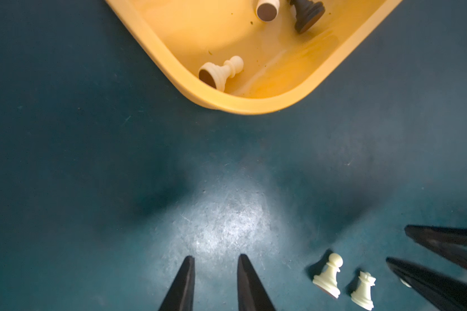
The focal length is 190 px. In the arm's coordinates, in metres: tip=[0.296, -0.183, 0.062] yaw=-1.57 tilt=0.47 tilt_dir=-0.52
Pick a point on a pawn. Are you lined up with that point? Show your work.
Pawn: pixel (215, 74)
Where the gripper would land: (199, 229)
Error right in the image ≈ 0.008 m
Error up in the image ≈ 0.102 m
Image right, in the arm's axes = (cos(yaw), sin(yaw)) = (cos(-1.57), sin(-1.57)) = (0.001, -1.000)
Image up, in the arm's axes = (-sin(yaw), cos(yaw)) = (1.000, 0.001)
Move = error right · image right + error up · image up = 0.008 · (0.001, -1.000) + 0.102 · (1.000, 0.001) = (0.102, -0.008) m
New position = tip + move = (0.296, -0.183) + (0.102, -0.008) = (0.398, -0.191) m
Distance to move = √(0.102² + (-0.008)²) = 0.102 m
Lined up (within 0.02 m)? 0.102 ≥ 0.02, so no
